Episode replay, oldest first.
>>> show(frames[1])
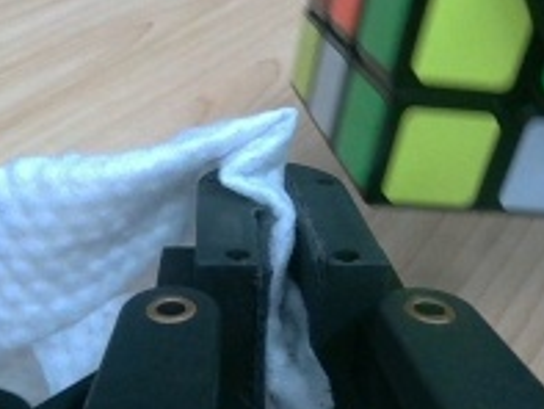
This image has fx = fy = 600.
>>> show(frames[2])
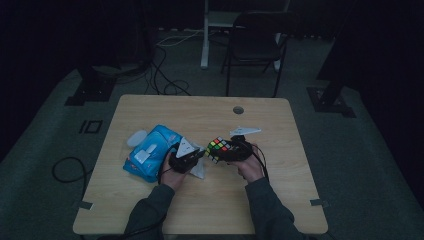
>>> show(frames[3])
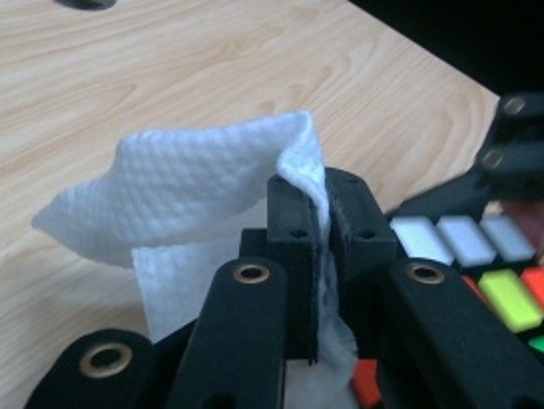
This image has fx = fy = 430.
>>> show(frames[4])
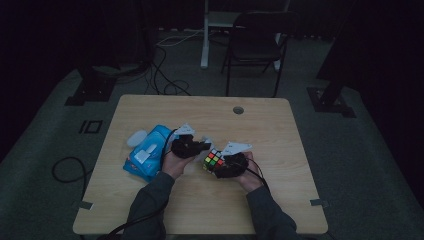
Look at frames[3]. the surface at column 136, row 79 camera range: 27.4 cm
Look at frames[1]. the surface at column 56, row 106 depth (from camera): 23.6 cm
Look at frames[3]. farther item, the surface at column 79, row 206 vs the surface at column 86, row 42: the surface at column 86, row 42
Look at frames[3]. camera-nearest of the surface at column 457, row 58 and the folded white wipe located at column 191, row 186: the folded white wipe located at column 191, row 186
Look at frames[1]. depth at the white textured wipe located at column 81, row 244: 10.9 cm
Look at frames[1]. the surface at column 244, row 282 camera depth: 7.9 cm
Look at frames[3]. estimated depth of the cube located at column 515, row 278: 11.6 cm
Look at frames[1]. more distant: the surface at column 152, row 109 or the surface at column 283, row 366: the surface at column 152, row 109
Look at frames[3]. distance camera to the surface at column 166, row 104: 26.7 cm
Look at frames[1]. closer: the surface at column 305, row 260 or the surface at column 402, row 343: the surface at column 402, row 343
